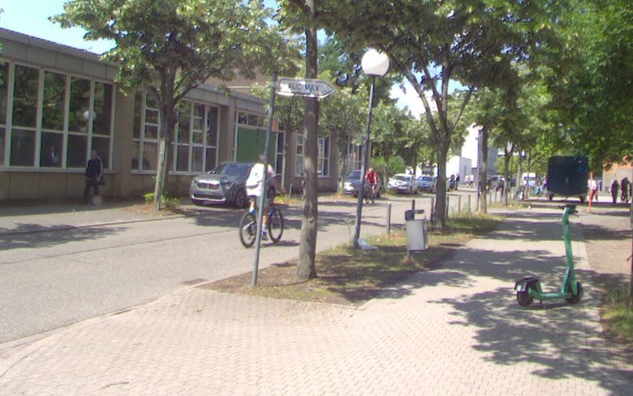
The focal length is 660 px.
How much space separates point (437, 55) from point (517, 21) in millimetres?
3550

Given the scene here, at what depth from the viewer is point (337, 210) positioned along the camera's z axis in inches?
1048

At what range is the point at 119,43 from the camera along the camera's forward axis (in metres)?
16.8

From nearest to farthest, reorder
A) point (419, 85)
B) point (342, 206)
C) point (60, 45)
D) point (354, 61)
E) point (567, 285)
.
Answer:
point (567, 285) → point (419, 85) → point (60, 45) → point (342, 206) → point (354, 61)

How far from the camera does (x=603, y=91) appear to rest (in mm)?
24848

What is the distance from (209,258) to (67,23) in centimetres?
981

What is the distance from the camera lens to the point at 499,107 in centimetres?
2334

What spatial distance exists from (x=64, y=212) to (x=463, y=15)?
11626 millimetres

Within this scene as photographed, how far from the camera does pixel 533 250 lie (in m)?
14.2

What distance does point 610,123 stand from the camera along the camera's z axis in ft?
123

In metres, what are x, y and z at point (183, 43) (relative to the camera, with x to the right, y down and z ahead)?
(-3.56, -3.96, 17.18)

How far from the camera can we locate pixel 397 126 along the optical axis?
1784 inches

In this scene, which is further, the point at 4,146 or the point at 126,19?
the point at 4,146

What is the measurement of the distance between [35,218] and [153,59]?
15.8 ft

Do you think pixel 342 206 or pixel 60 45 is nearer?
pixel 60 45

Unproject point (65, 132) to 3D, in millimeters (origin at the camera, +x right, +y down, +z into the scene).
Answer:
(-8238, -2073, 21209)

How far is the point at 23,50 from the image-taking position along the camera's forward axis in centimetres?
1857

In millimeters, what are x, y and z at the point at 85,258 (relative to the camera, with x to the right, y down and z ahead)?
(-3728, 941, 10558)

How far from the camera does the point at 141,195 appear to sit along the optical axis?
25041mm

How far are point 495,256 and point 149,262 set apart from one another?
6614 mm

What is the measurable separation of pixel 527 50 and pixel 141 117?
1447 centimetres

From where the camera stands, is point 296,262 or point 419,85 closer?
point 296,262

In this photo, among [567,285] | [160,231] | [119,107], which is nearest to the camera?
[567,285]
